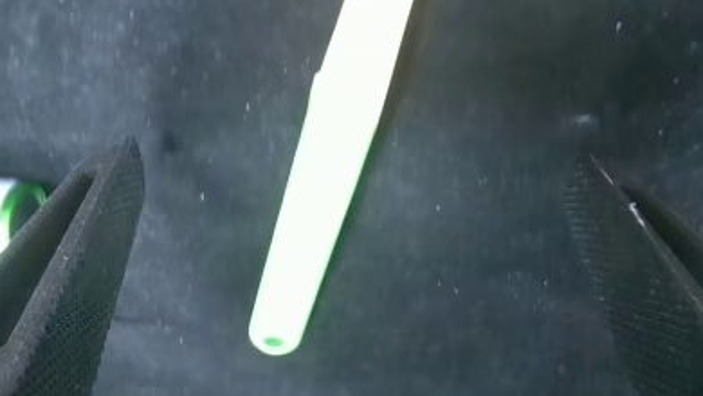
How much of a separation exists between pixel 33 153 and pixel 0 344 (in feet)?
0.216

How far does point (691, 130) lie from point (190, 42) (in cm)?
10.8

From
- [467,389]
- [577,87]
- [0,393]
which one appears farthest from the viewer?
[467,389]

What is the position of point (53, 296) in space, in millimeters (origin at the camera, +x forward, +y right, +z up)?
(82, -43, -14)

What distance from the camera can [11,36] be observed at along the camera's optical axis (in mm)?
116

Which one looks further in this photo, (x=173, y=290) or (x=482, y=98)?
(x=173, y=290)

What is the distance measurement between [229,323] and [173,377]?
3.1 centimetres

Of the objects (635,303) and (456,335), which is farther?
(456,335)

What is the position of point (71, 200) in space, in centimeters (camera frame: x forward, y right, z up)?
(10.1, -5.0, 0.0)

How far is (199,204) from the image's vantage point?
140 mm

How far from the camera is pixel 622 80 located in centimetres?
12.4

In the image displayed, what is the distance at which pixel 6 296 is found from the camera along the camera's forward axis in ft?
0.272

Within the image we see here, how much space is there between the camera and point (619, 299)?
0.110m

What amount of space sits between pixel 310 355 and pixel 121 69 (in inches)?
3.76

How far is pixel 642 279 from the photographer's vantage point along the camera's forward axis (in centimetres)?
10.2

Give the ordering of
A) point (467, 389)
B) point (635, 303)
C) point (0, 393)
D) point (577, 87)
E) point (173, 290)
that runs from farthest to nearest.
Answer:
point (467, 389), point (173, 290), point (577, 87), point (635, 303), point (0, 393)

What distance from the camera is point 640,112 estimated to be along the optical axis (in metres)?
0.128

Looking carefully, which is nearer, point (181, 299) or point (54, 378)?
point (54, 378)

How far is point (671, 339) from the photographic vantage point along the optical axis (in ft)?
0.307

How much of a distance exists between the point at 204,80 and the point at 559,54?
0.073 m

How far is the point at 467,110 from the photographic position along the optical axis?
0.128 m

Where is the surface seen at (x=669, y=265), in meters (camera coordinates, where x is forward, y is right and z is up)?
(0.095, 0.050, -0.011)

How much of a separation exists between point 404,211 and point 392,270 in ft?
0.062
